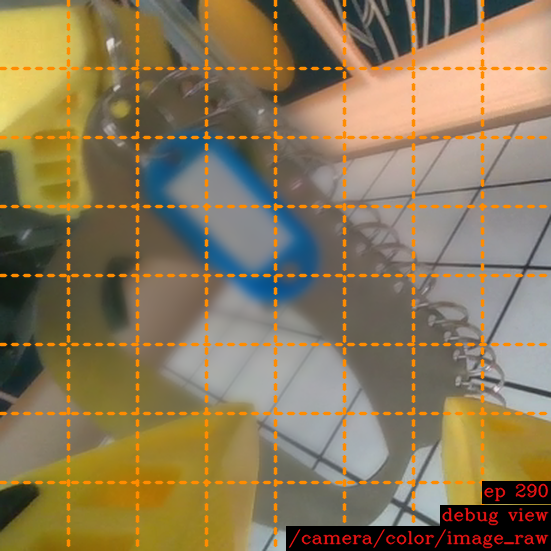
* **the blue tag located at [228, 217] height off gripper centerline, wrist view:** 1.9 cm up
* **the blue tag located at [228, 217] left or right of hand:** left
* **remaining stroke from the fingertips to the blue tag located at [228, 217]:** 4.6 cm
